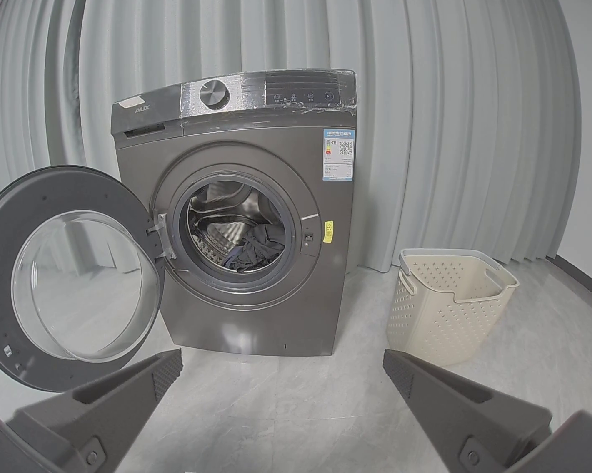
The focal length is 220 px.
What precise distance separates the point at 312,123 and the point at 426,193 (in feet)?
3.008

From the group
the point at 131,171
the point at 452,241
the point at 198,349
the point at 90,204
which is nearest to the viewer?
the point at 90,204

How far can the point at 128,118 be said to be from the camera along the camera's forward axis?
391mm

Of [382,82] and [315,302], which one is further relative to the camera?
[382,82]

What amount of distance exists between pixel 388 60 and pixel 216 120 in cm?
92.1

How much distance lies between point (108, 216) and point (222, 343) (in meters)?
0.546

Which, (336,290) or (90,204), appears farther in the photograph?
(336,290)

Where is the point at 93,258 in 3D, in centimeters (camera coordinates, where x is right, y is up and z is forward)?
(-137.1, -13.8, 110.0)

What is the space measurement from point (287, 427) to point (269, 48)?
1.377 meters

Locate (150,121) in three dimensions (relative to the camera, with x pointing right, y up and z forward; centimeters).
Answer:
(-32.5, 26.8, 39.4)

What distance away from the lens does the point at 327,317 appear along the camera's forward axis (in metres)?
0.617

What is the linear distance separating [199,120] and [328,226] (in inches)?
14.86

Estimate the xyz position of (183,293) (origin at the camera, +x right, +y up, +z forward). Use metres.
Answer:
(-0.341, -0.175, 0.593)

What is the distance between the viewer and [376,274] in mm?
1220

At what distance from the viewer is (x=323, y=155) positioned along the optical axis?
1.467ft

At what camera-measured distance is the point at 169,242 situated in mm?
530

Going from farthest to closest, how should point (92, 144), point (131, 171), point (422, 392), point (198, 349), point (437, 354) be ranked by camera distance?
1. point (92, 144)
2. point (198, 349)
3. point (437, 354)
4. point (131, 171)
5. point (422, 392)

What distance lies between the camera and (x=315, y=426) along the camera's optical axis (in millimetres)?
474

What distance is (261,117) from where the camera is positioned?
41.0cm

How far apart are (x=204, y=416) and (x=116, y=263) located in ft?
3.716

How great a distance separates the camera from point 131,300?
0.920 meters

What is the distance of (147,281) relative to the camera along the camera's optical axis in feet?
1.534

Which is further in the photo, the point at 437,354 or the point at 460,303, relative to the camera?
the point at 437,354
